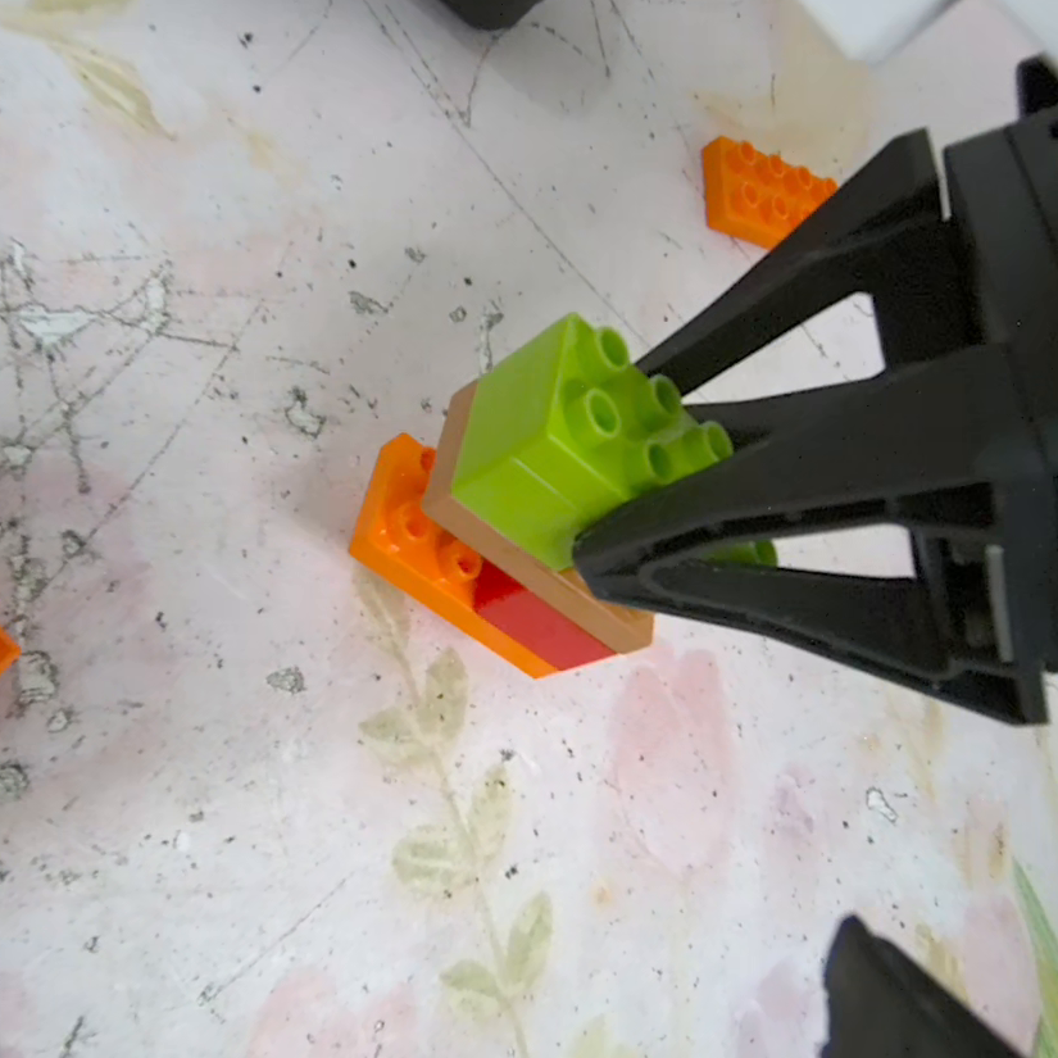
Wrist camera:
> Is the lime green brick located at <540, 459> too wide to go between the gripper's fingers at their full opening of 6.9cm? Write 1 for yes and 0 for no.
0
> Please state how far the orange base brick located at <405, 522> has to travel left/right, up/down and forward/back, in directions relative to the camera, to get to the lime green brick located at <540, 459>. [cm]
2.5cm to the right, then 1.1cm up, then 3.6cm back
> If the lime green brick located at <540, 459> is your reference, is the red brick located at <535, 623> up or down in this image?
down
